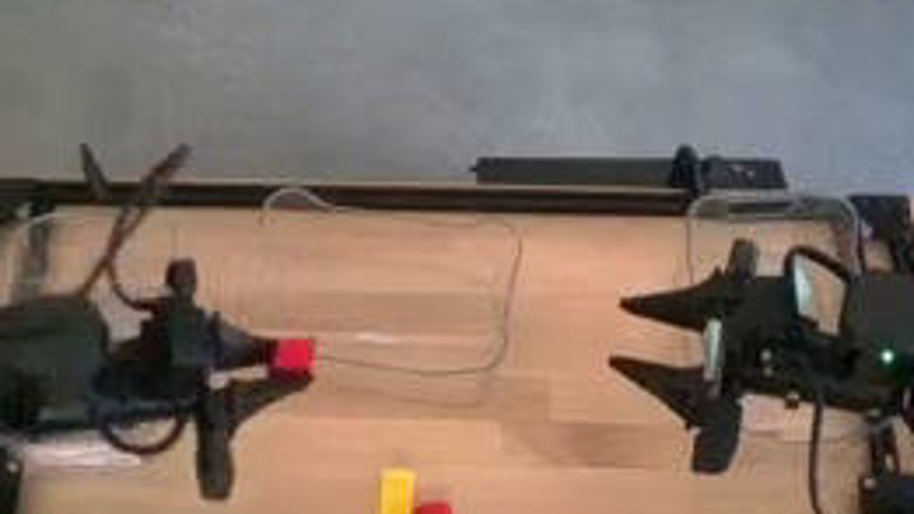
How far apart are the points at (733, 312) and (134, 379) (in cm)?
44.9
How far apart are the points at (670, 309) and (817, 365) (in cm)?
12.1
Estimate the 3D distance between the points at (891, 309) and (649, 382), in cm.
18.1
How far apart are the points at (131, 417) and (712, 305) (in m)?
0.450
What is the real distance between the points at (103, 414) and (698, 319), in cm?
46.1
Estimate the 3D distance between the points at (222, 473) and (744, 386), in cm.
39.0
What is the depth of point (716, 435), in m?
0.788
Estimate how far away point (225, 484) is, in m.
0.788
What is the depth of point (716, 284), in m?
0.849
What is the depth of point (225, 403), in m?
0.815
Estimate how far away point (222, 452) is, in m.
0.790
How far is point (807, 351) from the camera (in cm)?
81.7
